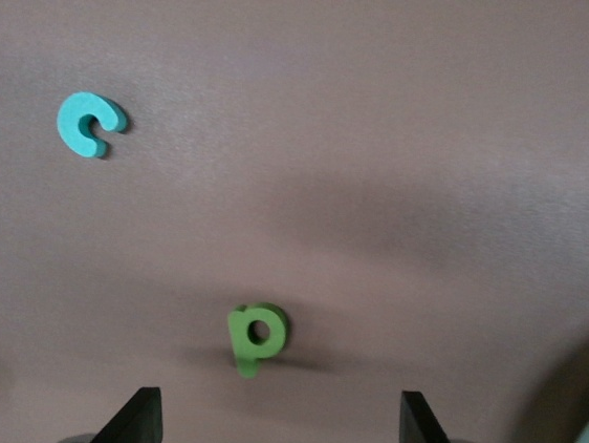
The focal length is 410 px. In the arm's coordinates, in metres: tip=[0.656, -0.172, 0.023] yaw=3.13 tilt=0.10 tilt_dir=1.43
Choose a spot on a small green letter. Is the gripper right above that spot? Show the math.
Small green letter: pixel (252, 346)
Spot straight below the gripper: (286, 375)
Offset right in the picture ≈ -0.014 m
Offset up in the picture ≈ 0.018 m
Picture right, in the arm's axes = (cos(yaw), sin(yaw)) = (cos(3.13), sin(3.13)) = (-1.000, 0.012)
Picture up, in the arm's axes = (-sin(yaw), cos(yaw)) = (-0.012, -1.000)
Move = offset right · picture right + offset up · picture up = -0.014 · (-1.000, 0.012) + 0.018 · (-0.012, -1.000) = (0.014, -0.018) m
Target = tip + move = (0.656, -0.172) + (0.014, -0.018) = (0.670, -0.190) m
Length of the move = √(0.014² + (-0.018)²) = 0.023 m
Lined up (within 0.02 m)? 0.023 ≥ 0.02, so no
